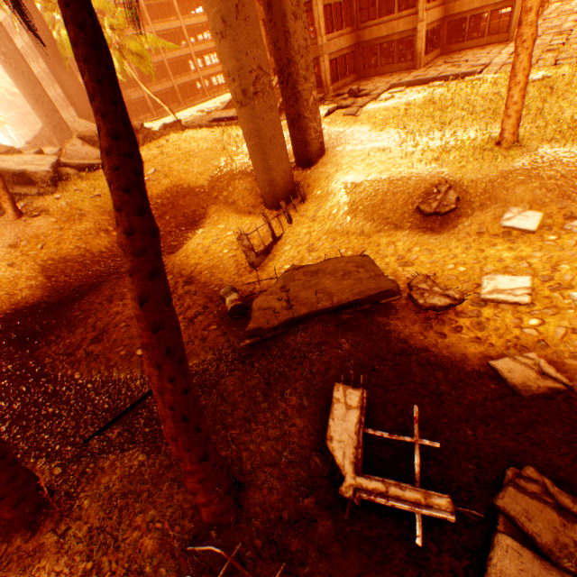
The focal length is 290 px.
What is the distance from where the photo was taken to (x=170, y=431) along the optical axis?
2.98 metres

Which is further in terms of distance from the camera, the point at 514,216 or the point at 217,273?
the point at 217,273

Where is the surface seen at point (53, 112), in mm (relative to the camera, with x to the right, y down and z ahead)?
(-19652, -14748, 24141)

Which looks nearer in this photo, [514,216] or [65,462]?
[65,462]

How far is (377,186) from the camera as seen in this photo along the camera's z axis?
10664 millimetres

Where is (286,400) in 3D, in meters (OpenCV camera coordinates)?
(-0.04, 1.89, 4.85)

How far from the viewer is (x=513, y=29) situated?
69.7 feet

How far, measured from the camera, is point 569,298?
19.7ft

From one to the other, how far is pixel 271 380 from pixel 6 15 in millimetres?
61473

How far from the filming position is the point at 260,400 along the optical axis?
5145 mm

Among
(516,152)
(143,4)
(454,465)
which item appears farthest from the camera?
(143,4)

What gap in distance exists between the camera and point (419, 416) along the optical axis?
4.71 meters

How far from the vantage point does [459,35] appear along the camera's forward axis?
26594 mm

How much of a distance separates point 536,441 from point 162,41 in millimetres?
31770

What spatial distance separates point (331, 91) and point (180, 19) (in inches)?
1329

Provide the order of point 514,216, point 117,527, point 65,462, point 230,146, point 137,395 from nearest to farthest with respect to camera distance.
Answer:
point 117,527, point 65,462, point 137,395, point 514,216, point 230,146

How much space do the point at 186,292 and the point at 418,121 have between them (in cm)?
1380

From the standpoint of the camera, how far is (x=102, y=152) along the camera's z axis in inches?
113

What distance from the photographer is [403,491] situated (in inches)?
143

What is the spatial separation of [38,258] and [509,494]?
15.1 m

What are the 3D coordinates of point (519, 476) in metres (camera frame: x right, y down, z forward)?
(2.82, 2.29, 3.52)

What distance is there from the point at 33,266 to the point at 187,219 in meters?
6.47
